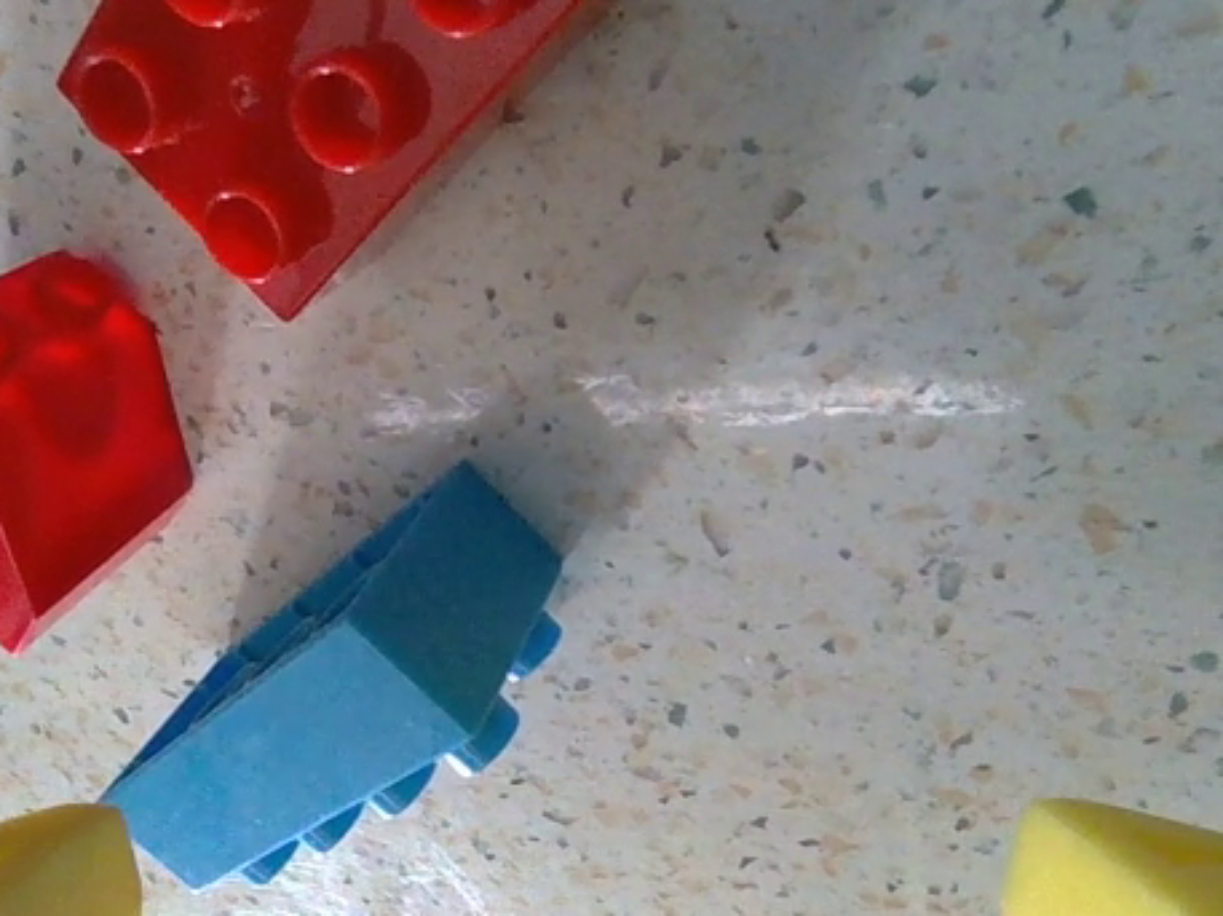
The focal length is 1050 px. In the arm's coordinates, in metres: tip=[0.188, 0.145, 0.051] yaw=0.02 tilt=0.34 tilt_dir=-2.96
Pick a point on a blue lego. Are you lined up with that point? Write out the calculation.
Blue lego: pixel (367, 681)
Where the gripper would land: (682, 580)
Offset right in the picture ≈ -0.026 m
Offset up in the picture ≈ 0.003 m
Picture right, in the arm's axes = (cos(yaw), sin(yaw)) = (cos(0.02), sin(0.02)) = (1.000, 0.020)
Picture up, in the arm's axes = (-sin(yaw), cos(yaw)) = (-0.020, 1.000)
Move = offset right × picture right + offset up × picture up = -0.026 × (1.000, 0.020) + 0.003 × (-0.020, 1.000) = (-0.026, 0.002) m
Target = tip + move = (0.188, 0.145) + (-0.026, 0.002) = (0.162, 0.147) m
Distance to move = √((-0.026)² + 0.002²) = 0.026 m
Lined up (within 0.02 m)? 0.026 ≥ 0.02, so no
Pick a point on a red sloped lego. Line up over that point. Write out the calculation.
Red sloped lego: pixel (4, 453)
Where the gripper would land: (682, 580)
Offset right in the picture ≈ -0.072 m
Offset up in the picture ≈ 0.020 m
Picture right, in the arm's axes = (cos(yaw), sin(yaw)) = (cos(0.02), sin(0.02)) = (1.000, 0.020)
Picture up, in the arm's axes = (-sin(yaw), cos(yaw)) = (-0.020, 1.000)
Move = offset right × picture right + offset up × picture up = -0.072 × (1.000, 0.020) + 0.020 × (-0.020, 1.000) = (-0.072, 0.019) m
Target = tip + move = (0.188, 0.145) + (-0.072, 0.019) = (0.116, 0.164) m
Distance to move = √((-0.072)² + 0.019²) = 0.074 m
Lined up already (within 0.02 m)? 0.074 ≥ 0.02, so no
